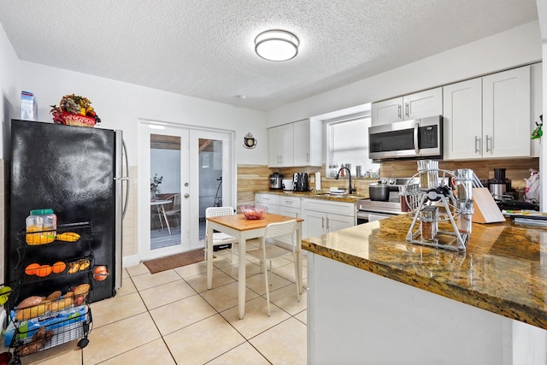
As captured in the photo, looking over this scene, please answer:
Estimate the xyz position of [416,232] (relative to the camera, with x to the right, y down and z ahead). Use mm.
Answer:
(637, 220, 1123)

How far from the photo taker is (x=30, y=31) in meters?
2.15

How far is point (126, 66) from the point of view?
2.83m

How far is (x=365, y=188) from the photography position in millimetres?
3639

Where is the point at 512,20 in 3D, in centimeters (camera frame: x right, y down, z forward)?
(193, -131, 204)

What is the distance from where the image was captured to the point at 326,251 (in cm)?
95

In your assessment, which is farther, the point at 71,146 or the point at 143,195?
the point at 143,195

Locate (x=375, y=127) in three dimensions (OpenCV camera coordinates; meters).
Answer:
(1.23, -0.66, 3.04)

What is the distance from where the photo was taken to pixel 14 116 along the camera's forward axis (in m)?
2.47

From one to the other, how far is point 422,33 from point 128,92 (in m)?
3.42

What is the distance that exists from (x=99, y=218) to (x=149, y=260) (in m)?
1.42

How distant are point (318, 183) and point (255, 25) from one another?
258cm

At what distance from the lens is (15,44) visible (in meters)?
2.34

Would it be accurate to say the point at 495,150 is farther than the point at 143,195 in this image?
No

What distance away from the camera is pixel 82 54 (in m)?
2.55

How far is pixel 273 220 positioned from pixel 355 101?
201cm

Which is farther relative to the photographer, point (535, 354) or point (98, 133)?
point (98, 133)

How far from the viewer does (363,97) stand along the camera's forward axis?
3238 millimetres

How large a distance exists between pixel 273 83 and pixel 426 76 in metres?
1.76

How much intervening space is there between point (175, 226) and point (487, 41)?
4.26m

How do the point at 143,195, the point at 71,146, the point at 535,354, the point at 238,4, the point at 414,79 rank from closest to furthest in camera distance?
the point at 535,354, the point at 238,4, the point at 71,146, the point at 414,79, the point at 143,195

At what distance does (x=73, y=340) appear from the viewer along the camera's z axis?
183 centimetres

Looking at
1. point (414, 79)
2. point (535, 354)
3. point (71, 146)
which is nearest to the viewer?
point (535, 354)
